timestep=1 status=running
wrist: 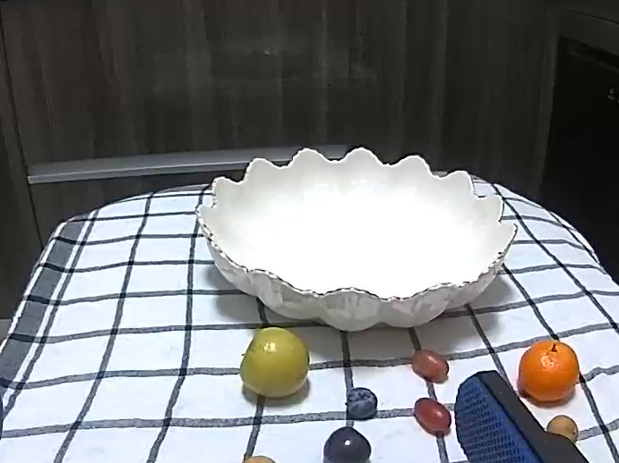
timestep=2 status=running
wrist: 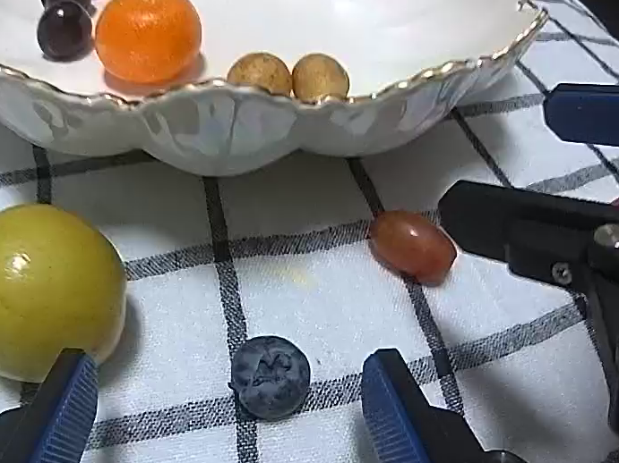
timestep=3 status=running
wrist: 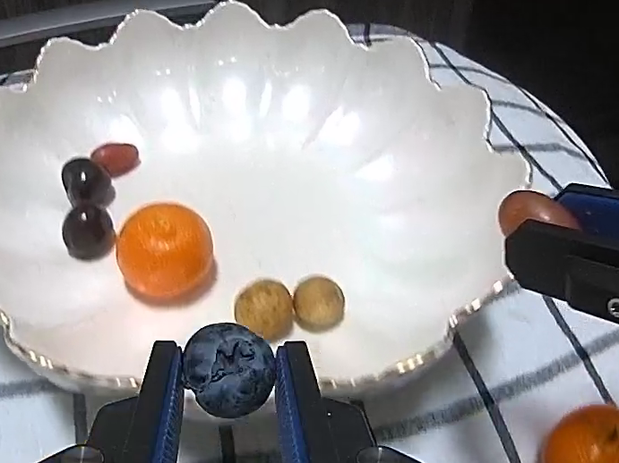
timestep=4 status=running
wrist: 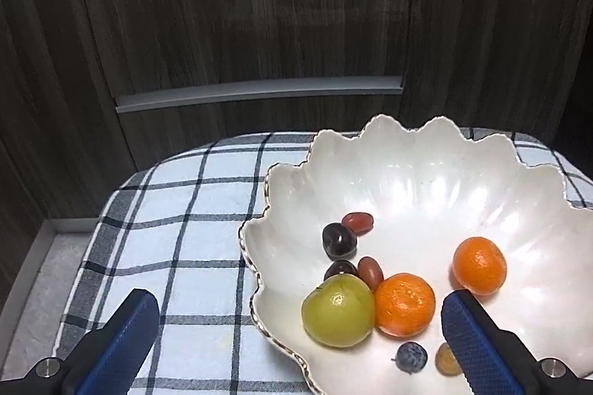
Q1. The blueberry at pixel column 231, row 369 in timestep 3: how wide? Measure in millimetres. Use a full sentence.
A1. From the image, the width of the blueberry at pixel column 231, row 369 in timestep 3 is estimated at 20 millimeters.

